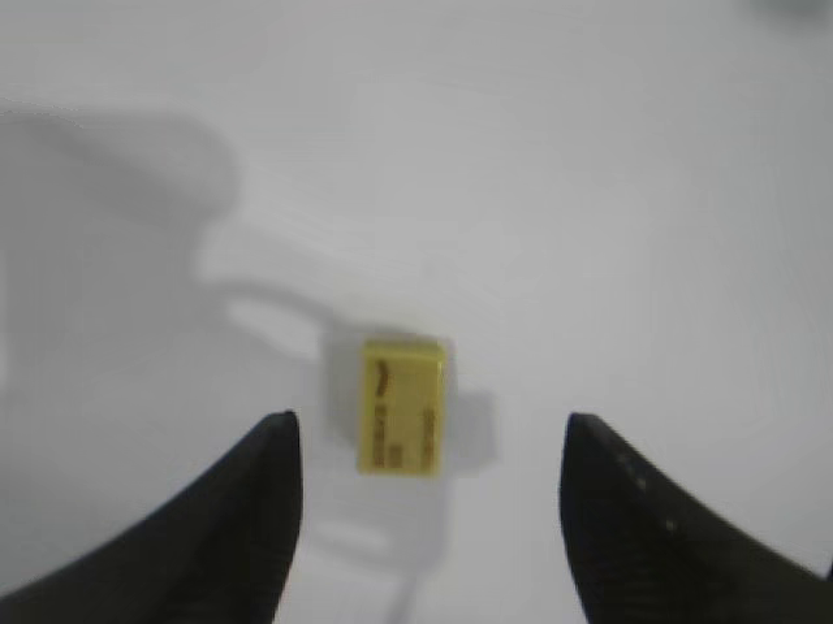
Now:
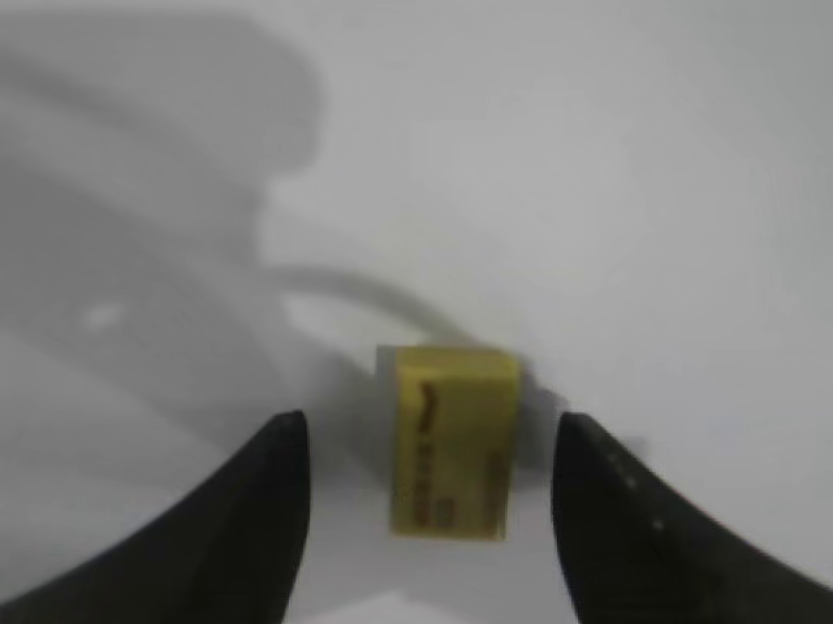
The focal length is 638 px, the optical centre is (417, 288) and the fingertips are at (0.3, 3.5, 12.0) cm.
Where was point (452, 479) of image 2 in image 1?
[399, 430]
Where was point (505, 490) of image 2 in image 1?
[438, 438]
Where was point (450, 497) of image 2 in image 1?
[399, 444]
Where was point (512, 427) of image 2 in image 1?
[443, 393]
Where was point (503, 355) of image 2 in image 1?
[438, 344]
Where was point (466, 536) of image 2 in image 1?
[410, 473]
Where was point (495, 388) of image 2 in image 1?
[429, 364]
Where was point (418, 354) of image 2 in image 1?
[375, 340]
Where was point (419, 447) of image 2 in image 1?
[376, 407]
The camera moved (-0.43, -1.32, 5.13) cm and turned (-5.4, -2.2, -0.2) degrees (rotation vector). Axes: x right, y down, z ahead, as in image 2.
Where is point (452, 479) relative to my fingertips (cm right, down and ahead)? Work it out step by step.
Same point in image 1: (399, 430)
Lens distortion: small
With the camera's turn undone = (399, 430) rotated by (5.4, 2.2, 0.2) degrees = (423, 368)
Parallax in y = 368 − 479 = -111 px
Pixels from centre = 368 − 288 = 80 px
Depth = (focal length × move down − pixels from centre × move ahead) / parallax = (638 × (-1.32) − 80 × 5.13) / (-111) = (-842.16 − 410.4) / (-111) = -1252.56 / (-111) = 11.3 cm
Right of the camera = (x − centre x) × depth / focal length = (452 − 417) × 11.3 / 638 = 0.6 cm
Down from the camera = (y − centre y) × depth / focal length = (479 − 288) × 11.3 / 638 = 3.4 cm
Offset = (right, down, depth) − fingertips = (0.6, 3.4, 11.3) − (0.3, 3.5, 12.0) = (0.3, -0.1, -0.7) cm
Would the fingertips close on that exact spot? yes
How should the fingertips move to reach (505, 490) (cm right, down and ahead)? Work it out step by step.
Same point in image 1: (438, 438)
Lens distortion: small
With the camera's turn undone = (438, 438) rotated by (5.4, 2.2, 0.2) degrees = (462, 376)
Parallax in y = 376 − 490 = -114 px
Pixels from centre = 376 − 288 = 88 px
Depth = (focal length × move down − pixels from centre × move ahead) / parallax = (638 × (-1.32) − 88 × 5.13) / (-114) = (-842.16 − 451.44) / (-114) = -1293.6 / (-114) = 11.3 cm
Right of the camera = (x − centre x) × depth / focal length = (505 − 417) × 11.3 / 638 = 1.6 cm
Down from the camera = (y − centre y) × depth / focal length = (490 − 288) × 11.3 / 638 = 3.6 cm
Offset = (right, down, depth) − fingertips = (1.6, 3.6, 11.3) − (0.3, 3.5, 12.0) = (1.3, 0.1, -0.7) cm
Would the fingertips close on that exact spot? yes
